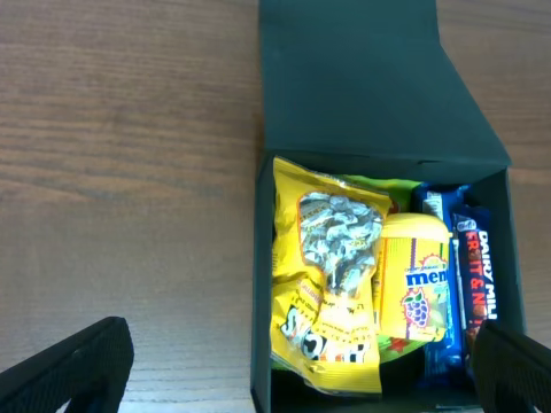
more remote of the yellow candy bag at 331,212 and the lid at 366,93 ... lid
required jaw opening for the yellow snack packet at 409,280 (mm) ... 56
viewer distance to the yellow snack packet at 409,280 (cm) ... 27.1
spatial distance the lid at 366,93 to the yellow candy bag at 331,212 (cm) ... 11.9
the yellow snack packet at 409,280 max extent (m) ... 0.092
